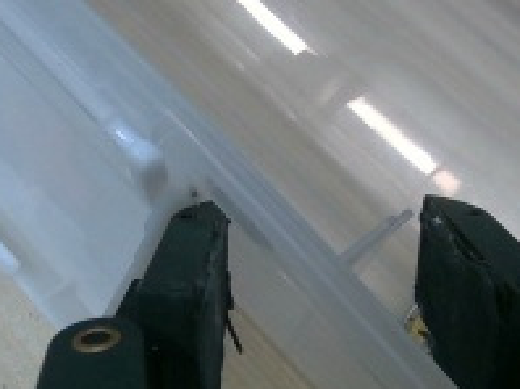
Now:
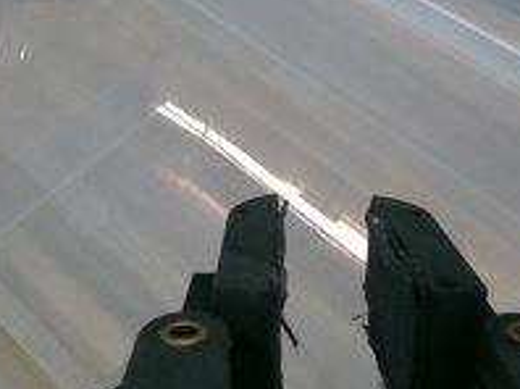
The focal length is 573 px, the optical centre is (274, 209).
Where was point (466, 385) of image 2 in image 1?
on the gripper
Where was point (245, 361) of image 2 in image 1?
on the gripper
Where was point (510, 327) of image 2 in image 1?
on the gripper
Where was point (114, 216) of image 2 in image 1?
out of view
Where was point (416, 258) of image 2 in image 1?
on the gripper
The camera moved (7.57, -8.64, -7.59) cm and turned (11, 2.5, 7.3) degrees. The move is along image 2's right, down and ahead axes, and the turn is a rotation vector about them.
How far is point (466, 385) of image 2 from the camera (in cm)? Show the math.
Same point in image 1: it moves with the camera, so can't triangulate
Depth ≈ 8.0 cm
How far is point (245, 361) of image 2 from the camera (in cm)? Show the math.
Same point in image 1: it moves with the camera, so can't triangulate
Depth ≈ 7.9 cm
